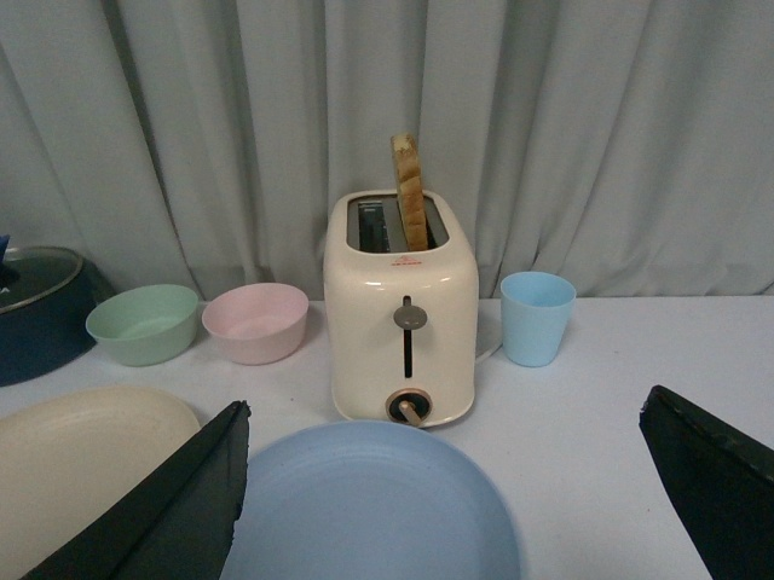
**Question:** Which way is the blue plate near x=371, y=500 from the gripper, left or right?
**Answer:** Easy: left.

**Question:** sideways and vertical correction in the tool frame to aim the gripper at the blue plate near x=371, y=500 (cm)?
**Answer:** To line the gripper up with the blue plate near x=371, y=500 in its own frame, it should move 2.1cm to the left and 25.3cm down.

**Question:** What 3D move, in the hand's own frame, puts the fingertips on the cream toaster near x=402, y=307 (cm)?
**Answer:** Move 0.2cm to the right, 11.5cm down and 22.7cm forward.

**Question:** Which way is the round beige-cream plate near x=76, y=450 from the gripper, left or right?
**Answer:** Easy: left.

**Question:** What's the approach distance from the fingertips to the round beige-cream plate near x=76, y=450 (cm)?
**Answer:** Roughly 21.9cm ahead of the tips.

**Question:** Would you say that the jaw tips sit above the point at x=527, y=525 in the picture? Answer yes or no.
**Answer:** Yes.

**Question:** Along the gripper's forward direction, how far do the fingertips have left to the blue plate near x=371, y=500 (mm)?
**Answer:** 165mm or so.

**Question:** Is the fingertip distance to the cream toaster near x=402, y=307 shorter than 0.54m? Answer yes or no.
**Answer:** Yes

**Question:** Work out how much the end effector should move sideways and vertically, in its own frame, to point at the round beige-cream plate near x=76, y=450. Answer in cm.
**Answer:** Shift 28.2cm to the left and 25.8cm down.

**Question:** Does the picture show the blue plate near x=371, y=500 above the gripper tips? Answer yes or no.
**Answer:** No.

